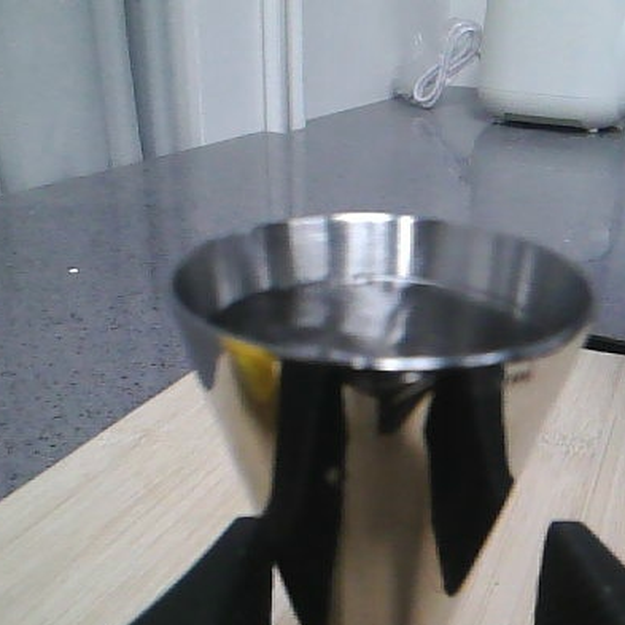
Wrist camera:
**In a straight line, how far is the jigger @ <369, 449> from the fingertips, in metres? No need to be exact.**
approximately 0.05 metres

